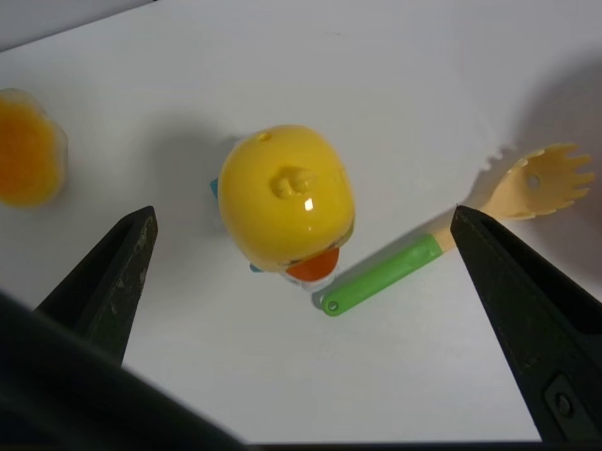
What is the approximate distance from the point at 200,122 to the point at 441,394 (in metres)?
0.227

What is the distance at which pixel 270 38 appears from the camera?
9.98 inches

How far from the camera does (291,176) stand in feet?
0.413

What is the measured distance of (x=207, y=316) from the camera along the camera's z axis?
24.5cm

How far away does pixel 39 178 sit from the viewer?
201 mm

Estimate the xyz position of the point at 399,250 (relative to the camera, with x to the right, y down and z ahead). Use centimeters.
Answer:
(6.0, 1.6, 25.7)

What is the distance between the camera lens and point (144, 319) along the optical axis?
0.241 m

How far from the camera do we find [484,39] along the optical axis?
26.6 cm

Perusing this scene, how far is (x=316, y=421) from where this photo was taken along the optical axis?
0.250 m

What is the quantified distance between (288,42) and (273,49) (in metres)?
0.011

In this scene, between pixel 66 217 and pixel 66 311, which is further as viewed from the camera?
pixel 66 217

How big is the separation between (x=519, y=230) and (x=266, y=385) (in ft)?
0.613

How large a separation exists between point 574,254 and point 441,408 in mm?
130

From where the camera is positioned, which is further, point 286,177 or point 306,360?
point 306,360

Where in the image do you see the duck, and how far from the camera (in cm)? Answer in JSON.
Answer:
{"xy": [285, 187], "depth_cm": 12.6}

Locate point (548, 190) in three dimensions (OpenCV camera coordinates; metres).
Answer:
(0.151, -0.022, 0.259)

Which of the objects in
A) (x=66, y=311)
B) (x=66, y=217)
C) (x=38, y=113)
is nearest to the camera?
(x=66, y=311)

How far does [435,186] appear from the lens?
26.0 cm
